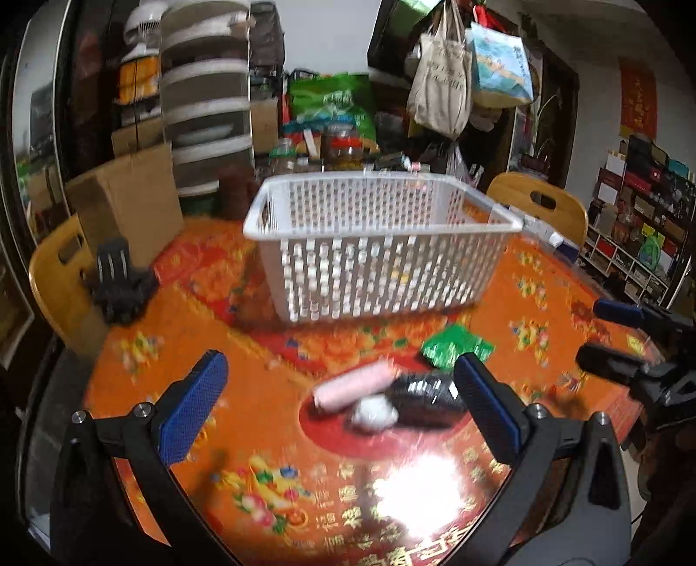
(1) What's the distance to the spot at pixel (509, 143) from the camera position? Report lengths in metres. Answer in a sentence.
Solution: Measured from the camera, the spot at pixel (509, 143) is 2.000 m away.
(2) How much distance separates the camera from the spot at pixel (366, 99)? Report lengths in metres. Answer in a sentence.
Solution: From where the picture was taken, the spot at pixel (366, 99) is about 1.094 m away.
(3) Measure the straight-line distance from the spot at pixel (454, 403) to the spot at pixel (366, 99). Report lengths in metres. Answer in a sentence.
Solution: The Euclidean distance from the spot at pixel (454, 403) to the spot at pixel (366, 99) measures 1.316 m.
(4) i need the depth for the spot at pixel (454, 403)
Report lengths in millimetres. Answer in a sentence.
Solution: Relative to the camera, the spot at pixel (454, 403) sits at a depth of 184 mm.
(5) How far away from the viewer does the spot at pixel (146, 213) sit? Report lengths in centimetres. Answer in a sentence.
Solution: The spot at pixel (146, 213) has a depth from the camera of 38.5 cm.
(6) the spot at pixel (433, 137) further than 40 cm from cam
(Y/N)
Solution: Y.
